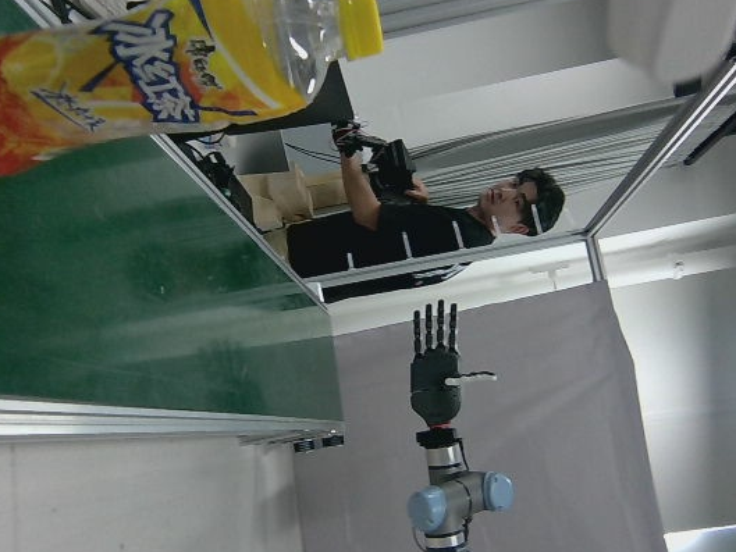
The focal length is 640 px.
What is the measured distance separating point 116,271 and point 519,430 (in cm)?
142.9

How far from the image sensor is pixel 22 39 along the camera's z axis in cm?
29.8

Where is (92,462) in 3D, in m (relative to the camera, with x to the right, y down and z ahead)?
(-0.334, 0.226, 0.769)

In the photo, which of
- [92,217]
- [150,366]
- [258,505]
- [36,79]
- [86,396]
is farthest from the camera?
[258,505]

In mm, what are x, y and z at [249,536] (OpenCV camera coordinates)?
(-239, 526, 1283)

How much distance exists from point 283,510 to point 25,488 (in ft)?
3.316

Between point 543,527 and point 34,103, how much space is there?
5.374 feet

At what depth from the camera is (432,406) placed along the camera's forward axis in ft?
4.522

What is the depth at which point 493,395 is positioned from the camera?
68.70 inches

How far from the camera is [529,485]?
1.668 m

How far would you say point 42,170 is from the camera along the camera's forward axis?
403 mm

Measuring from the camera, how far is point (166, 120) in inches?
12.07

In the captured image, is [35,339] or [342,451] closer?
[35,339]

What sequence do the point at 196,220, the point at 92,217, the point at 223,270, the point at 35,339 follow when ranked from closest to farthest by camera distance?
the point at 35,339 < the point at 92,217 < the point at 196,220 < the point at 223,270

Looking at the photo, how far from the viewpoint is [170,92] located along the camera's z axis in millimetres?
292

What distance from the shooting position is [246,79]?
0.285 m

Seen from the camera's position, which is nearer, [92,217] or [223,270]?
[92,217]

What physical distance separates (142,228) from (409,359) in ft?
4.359

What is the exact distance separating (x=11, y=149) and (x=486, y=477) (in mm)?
1155

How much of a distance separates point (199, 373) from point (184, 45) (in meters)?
0.398

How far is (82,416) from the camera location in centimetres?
39.8

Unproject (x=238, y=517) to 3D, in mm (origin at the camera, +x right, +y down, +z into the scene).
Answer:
(-252, 472, 1237)
